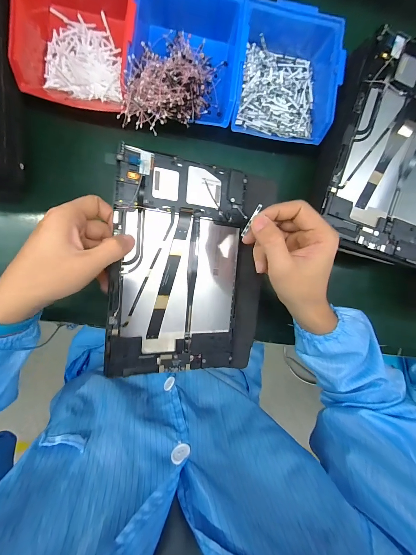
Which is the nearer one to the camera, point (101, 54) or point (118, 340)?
point (118, 340)

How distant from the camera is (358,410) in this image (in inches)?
12.28

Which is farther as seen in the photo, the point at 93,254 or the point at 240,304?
the point at 240,304

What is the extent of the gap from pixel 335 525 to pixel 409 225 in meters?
0.318

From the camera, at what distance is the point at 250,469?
0.854 feet

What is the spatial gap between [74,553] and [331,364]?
297 millimetres

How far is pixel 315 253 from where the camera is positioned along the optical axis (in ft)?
0.808

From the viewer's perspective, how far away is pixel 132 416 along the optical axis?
0.285 m

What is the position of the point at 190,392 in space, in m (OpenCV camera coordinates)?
(-0.024, 0.156, 0.343)

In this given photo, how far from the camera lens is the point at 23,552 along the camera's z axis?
0.176m

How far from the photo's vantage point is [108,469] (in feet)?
0.772

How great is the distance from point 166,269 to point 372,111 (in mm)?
300

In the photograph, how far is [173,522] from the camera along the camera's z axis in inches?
7.90

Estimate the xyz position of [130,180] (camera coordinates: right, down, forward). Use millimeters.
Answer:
(-79, -97, 256)

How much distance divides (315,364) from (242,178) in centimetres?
25.5

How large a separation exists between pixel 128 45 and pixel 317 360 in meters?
0.424

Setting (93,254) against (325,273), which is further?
(325,273)

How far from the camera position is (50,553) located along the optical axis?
0.179m

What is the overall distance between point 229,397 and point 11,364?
0.263 m

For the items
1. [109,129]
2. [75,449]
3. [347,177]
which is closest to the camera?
[75,449]

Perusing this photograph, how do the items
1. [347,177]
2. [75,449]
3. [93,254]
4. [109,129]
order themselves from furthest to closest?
[109,129]
[347,177]
[75,449]
[93,254]

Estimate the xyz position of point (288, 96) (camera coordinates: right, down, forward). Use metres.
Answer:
(0.108, -0.244, 0.341)

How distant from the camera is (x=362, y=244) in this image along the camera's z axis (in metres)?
0.303
